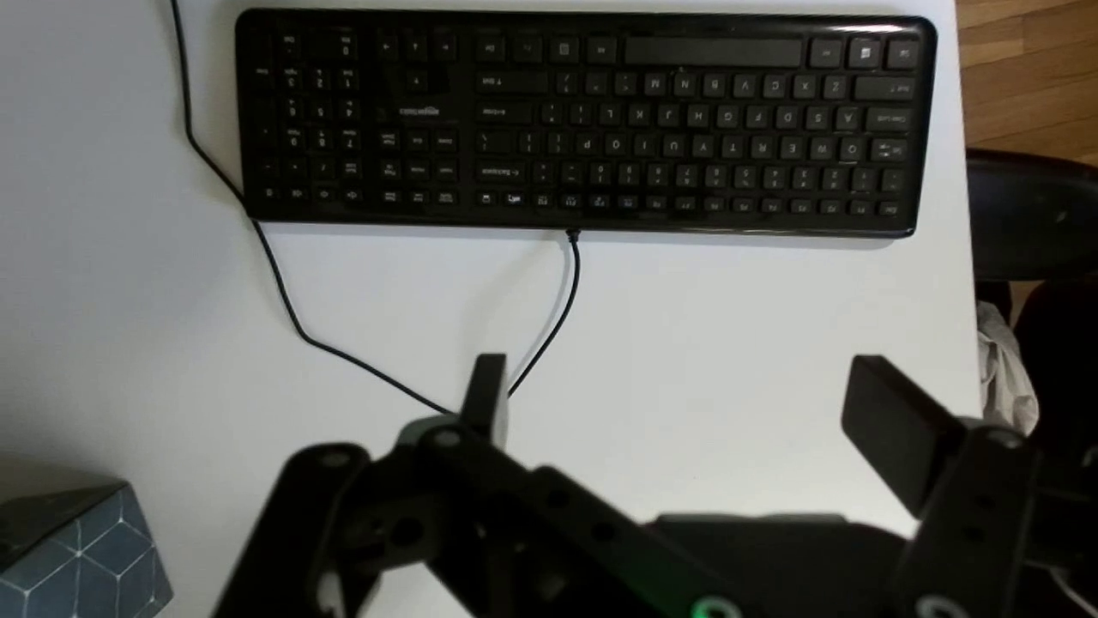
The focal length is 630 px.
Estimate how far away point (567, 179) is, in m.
0.417
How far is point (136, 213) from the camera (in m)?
0.465
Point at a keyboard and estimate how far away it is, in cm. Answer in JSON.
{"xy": [593, 121], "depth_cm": 41.3}
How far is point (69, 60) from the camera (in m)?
0.439
